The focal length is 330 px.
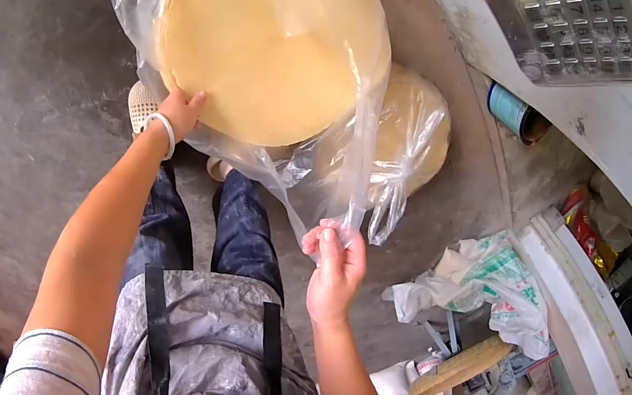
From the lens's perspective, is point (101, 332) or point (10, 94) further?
point (10, 94)

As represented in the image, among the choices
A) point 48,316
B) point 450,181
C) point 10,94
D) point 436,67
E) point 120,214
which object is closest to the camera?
point 48,316

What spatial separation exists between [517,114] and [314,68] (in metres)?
0.57

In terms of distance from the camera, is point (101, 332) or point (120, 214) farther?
point (120, 214)

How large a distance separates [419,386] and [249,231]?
5.464ft

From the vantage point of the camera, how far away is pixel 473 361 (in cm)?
157.9

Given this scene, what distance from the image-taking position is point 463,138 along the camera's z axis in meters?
1.05

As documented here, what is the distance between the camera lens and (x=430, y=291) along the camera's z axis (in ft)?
5.12

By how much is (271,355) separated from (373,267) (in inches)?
40.91

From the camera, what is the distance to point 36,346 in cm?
15.9

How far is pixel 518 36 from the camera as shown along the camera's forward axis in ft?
0.74

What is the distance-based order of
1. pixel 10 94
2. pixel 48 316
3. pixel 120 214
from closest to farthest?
pixel 48 316, pixel 120 214, pixel 10 94

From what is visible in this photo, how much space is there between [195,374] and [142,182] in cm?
28.5

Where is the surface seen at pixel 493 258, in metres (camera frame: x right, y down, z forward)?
(0.866, 0.276, 1.426)

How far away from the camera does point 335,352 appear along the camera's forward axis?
0.36 meters

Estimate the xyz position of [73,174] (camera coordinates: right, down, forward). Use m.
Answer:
(-0.681, -0.071, 0.765)

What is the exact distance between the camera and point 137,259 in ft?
1.72

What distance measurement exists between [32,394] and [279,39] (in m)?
0.56

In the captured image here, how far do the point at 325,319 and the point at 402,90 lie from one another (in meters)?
0.55

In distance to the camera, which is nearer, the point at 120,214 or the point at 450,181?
the point at 120,214

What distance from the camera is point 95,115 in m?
0.69

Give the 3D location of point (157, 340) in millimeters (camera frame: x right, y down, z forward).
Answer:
(-222, 209, 410)

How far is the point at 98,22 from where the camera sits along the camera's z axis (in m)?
0.55
